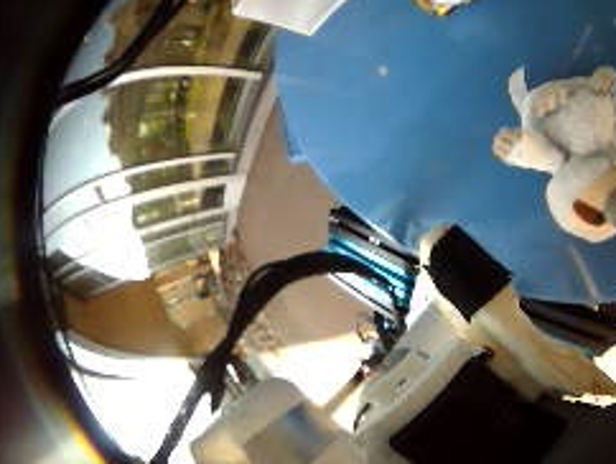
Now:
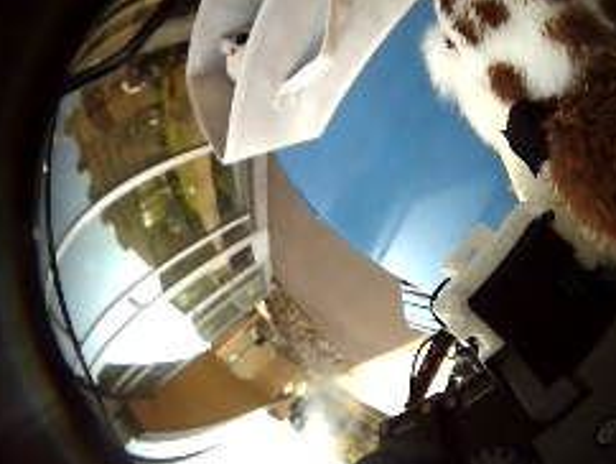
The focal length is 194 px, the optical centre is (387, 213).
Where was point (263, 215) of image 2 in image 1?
[247, 161]
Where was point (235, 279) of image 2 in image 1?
[199, 214]
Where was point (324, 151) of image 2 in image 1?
[310, 46]
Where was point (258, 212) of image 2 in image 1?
[243, 156]
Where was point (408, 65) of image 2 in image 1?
out of view
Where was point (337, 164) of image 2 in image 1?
[314, 55]
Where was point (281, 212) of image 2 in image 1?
[265, 164]
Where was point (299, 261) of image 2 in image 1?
[264, 218]
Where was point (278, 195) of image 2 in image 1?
[269, 145]
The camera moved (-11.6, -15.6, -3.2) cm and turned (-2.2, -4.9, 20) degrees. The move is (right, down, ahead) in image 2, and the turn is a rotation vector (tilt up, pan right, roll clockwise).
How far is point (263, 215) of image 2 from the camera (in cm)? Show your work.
Match in image 1: (247, 161)
Lens distortion: too large to triangulate
Estimated depth ≈ 225.2 cm
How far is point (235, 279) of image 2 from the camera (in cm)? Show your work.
Match in image 1: (199, 214)
Lens distortion: too large to triangulate
Estimated depth ≈ 262.1 cm
